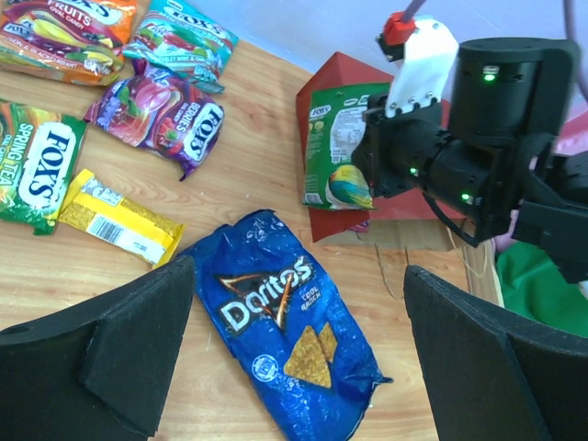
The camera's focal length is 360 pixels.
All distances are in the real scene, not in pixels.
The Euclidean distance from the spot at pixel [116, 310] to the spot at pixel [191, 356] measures 33cm.
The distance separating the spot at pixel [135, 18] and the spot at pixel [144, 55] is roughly 9cm.
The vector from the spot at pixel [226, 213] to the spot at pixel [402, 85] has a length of 27cm.
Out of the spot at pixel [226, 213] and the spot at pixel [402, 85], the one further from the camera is the spot at pixel [226, 213].
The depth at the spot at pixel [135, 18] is 51cm.
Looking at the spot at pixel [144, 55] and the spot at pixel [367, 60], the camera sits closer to the spot at pixel [144, 55].
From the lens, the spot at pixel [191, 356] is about 39cm away.
